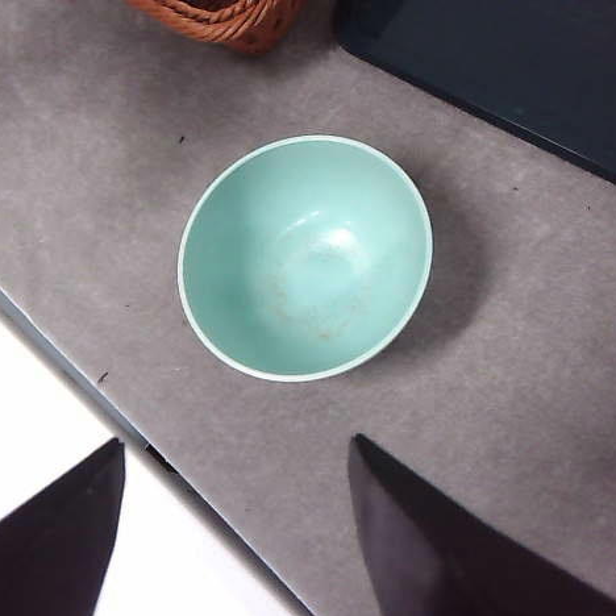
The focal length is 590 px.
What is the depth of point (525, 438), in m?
0.274
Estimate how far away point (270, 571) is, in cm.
30.2
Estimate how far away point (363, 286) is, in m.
0.313
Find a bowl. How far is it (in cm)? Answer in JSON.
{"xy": [306, 257], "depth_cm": 33.0}
